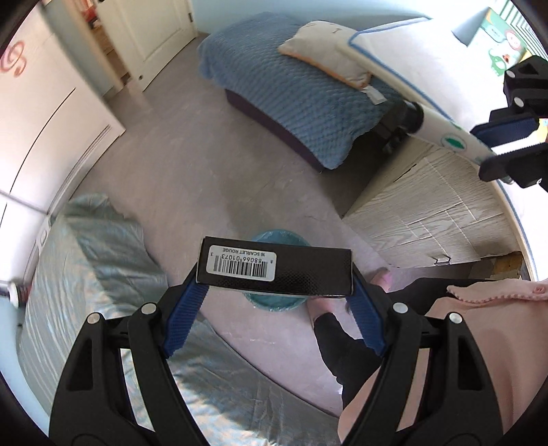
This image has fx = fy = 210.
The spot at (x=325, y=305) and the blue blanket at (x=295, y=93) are 75.8 cm apart.
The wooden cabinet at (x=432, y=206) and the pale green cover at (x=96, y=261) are 89.9 cm apart.
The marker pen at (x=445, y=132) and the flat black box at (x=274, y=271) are 8.8 cm apart.
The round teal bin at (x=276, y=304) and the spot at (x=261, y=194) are 47.8 cm apart.
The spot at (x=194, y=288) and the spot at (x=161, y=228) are 90.7 cm apart.
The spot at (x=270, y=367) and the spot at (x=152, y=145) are 124.0 cm apart.
